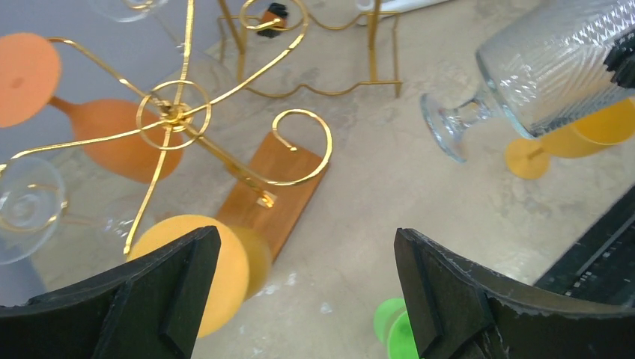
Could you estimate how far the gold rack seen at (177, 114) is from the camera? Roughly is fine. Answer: 24 cm.
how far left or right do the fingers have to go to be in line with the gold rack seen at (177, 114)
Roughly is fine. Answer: Left 10 cm.
